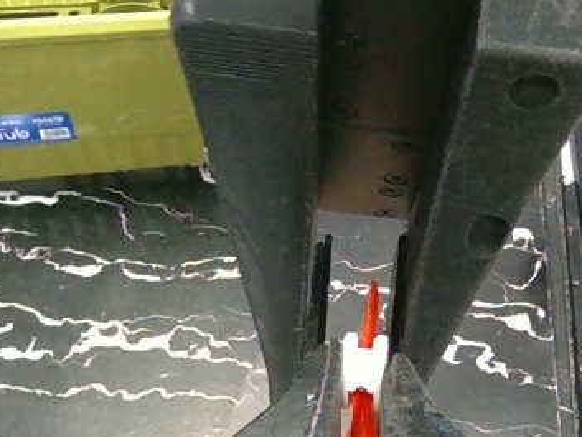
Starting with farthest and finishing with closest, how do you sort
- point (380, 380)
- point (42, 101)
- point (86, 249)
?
1. point (86, 249)
2. point (42, 101)
3. point (380, 380)

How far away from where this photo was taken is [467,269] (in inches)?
5.43

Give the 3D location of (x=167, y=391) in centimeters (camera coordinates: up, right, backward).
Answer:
(-11.2, -7.9, -46.4)

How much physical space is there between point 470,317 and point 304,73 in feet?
1.378

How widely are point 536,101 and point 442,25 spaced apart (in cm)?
2.0

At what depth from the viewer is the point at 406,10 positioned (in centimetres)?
11.6

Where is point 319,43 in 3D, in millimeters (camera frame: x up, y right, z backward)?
(26, 4, -108)

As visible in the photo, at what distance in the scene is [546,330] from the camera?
49.5 centimetres

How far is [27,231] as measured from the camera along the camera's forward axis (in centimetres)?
53.9

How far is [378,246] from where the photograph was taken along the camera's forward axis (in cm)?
53.6

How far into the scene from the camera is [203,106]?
0.121m

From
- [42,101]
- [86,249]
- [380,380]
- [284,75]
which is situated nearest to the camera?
[284,75]

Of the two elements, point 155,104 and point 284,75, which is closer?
point 284,75

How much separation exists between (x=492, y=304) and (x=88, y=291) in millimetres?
287

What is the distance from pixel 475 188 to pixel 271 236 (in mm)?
39

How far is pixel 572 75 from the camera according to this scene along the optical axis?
4.16 inches

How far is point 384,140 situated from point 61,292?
1.335 ft

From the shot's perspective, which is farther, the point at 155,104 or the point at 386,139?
the point at 155,104

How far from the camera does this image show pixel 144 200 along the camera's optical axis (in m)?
0.558

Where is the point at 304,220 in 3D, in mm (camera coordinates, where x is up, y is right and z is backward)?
(0, 3, -134)

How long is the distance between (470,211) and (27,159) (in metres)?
0.443

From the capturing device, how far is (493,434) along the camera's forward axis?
44.7cm
